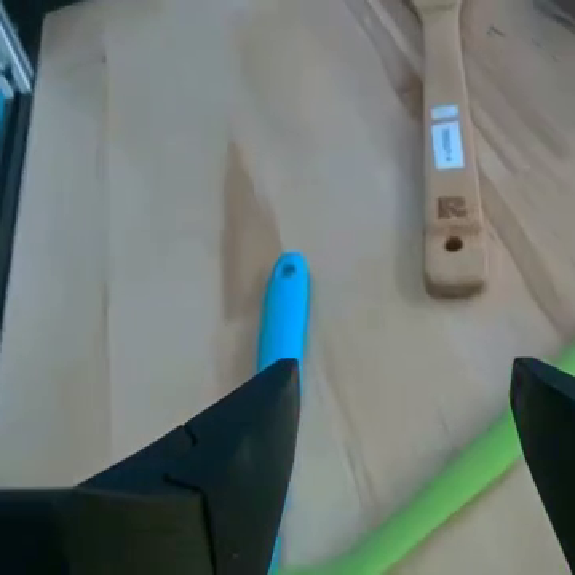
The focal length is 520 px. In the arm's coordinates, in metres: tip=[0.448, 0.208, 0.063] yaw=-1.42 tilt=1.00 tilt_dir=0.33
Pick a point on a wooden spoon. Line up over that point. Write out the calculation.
Wooden spoon: at (446, 152)
Spot straight below the gripper: (452, 462)
Gap right in the picture ≈ 0.010 m
Gap up in the picture ≈ 0.133 m
Picture right, in the arm's axes = (cos(yaw), sin(yaw)) = (cos(-1.42), sin(-1.42)) = (0.150, -0.989)
Picture up, in the arm's axes = (-sin(yaw), cos(yaw)) = (0.989, 0.150)
Move = gap right × picture right + gap up × picture up = 0.010 × (0.150, -0.989) + 0.133 × (0.989, 0.150) = (0.133, 0.010) m
Goal = tip + move = (0.448, 0.208) + (0.133, 0.010) = (0.581, 0.218) m
Length of the move = √(0.133² + 0.010²) = 0.133 m
Lined up before moving (within 0.02 m)? 0.133 ≥ 0.02, so no
